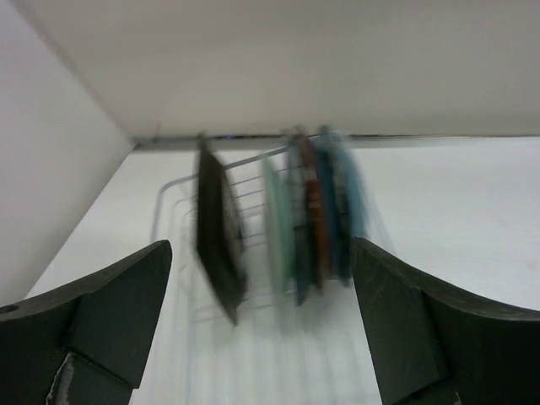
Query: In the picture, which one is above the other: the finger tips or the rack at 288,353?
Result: The finger tips
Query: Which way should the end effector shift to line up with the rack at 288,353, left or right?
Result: Right
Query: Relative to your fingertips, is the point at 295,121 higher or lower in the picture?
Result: Higher
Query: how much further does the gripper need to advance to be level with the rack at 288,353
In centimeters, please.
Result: 4.7 centimeters
